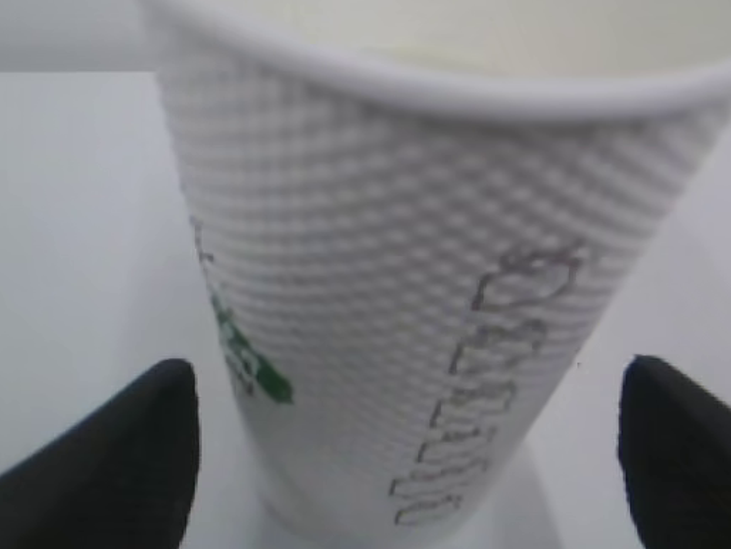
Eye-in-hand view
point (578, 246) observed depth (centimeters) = 8.0
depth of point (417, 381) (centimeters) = 9.4
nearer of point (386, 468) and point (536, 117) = point (536, 117)
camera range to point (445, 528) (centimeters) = 14.4
